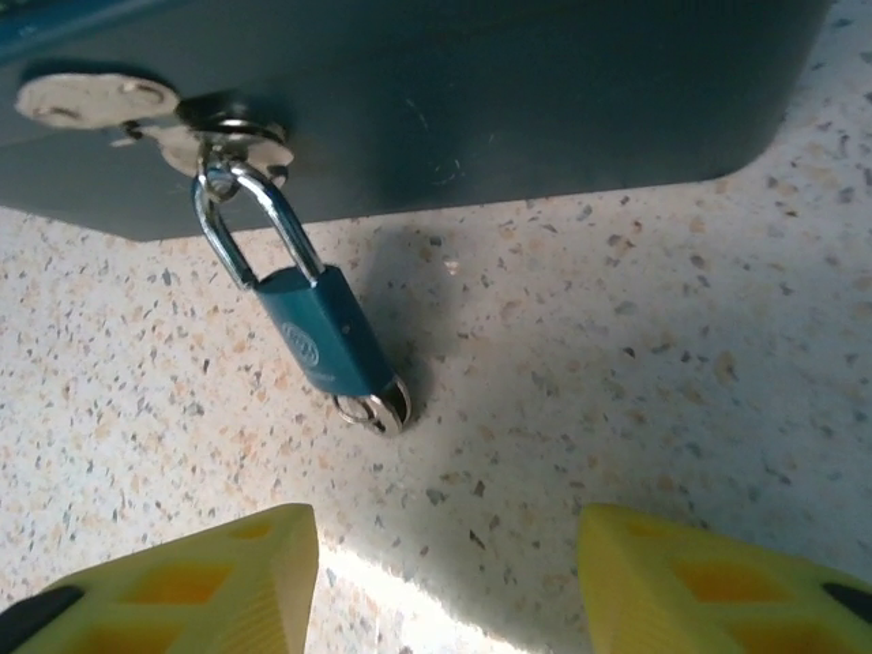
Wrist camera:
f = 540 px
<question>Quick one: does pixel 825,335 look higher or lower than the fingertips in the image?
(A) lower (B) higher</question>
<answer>(B)</answer>
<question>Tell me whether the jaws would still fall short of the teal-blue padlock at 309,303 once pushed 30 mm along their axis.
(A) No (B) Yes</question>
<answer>(A)</answer>
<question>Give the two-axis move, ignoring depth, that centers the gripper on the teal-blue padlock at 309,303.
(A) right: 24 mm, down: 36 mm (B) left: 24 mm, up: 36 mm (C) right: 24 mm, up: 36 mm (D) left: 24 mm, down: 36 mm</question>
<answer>(B)</answer>
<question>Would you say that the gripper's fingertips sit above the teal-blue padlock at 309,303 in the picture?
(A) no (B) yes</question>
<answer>(A)</answer>
